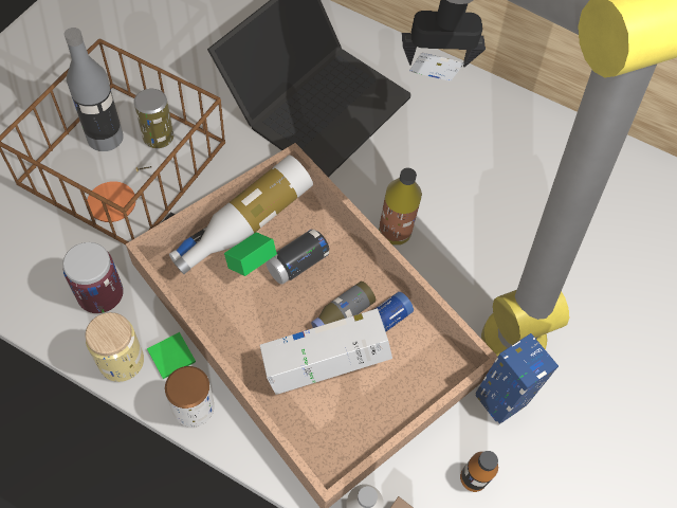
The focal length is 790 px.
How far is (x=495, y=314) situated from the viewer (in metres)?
1.415

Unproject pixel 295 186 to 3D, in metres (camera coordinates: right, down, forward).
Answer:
(-0.082, -0.128, 1.504)

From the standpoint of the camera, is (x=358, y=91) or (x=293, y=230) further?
(x=358, y=91)

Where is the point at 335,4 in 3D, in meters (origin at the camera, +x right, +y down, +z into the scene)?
(-0.006, -0.608, 1.926)

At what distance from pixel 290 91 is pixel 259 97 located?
0.283ft

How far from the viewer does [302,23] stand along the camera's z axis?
174.9 cm

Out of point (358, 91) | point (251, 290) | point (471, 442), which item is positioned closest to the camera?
point (471, 442)

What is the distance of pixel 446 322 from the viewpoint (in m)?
1.468

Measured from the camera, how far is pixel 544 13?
1014mm

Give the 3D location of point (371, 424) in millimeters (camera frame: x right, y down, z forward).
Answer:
(59, 304, 1407)

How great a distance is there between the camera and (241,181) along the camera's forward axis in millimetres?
1562

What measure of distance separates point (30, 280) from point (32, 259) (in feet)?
0.152

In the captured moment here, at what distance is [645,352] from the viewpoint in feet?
4.963

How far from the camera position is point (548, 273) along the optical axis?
4.071 ft

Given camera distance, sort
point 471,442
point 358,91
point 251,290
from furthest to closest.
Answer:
point 358,91 → point 251,290 → point 471,442

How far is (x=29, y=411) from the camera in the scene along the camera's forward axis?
2.238m

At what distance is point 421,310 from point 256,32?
2.246ft

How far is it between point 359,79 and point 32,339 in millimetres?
891

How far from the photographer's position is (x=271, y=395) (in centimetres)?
142.3

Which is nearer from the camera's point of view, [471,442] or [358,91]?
[471,442]

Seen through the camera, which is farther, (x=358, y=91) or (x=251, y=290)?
(x=358, y=91)

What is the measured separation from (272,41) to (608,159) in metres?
0.899

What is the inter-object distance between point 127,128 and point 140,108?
5.49 inches
